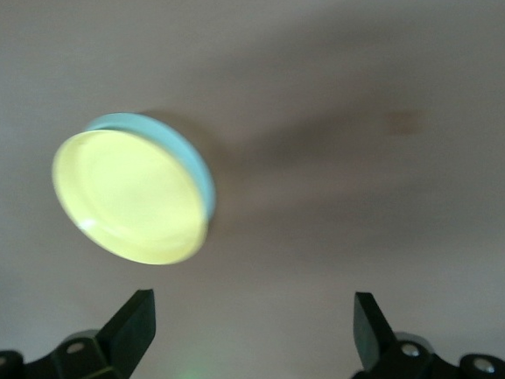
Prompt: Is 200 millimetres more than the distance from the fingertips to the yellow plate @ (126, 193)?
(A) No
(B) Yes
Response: A

